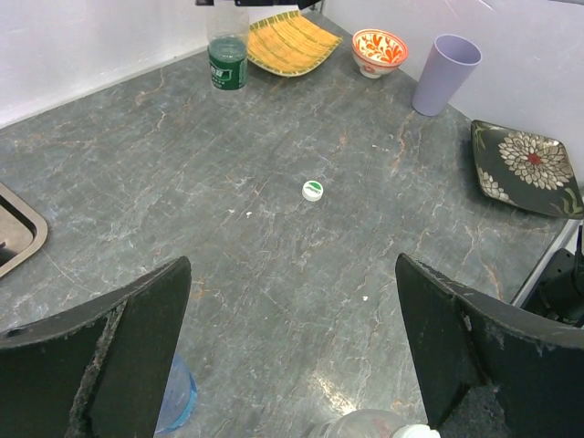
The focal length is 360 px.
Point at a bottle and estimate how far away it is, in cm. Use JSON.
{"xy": [228, 20], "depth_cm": 49.9}
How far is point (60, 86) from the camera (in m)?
0.584
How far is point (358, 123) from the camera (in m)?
0.664
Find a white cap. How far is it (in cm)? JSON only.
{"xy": [313, 191], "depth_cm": 55.2}
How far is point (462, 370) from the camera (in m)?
0.091
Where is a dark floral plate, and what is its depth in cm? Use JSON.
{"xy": [524, 169], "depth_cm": 65.4}
